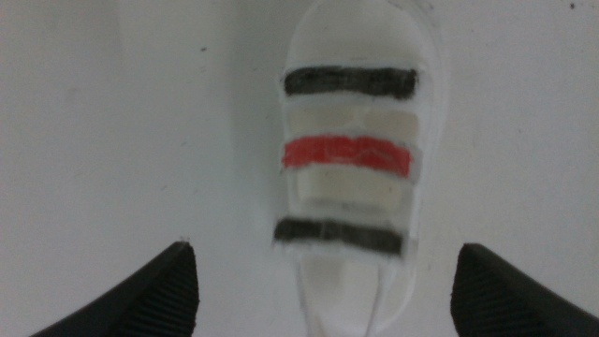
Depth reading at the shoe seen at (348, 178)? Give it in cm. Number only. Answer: 12.4
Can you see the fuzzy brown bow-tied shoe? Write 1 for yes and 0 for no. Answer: 0
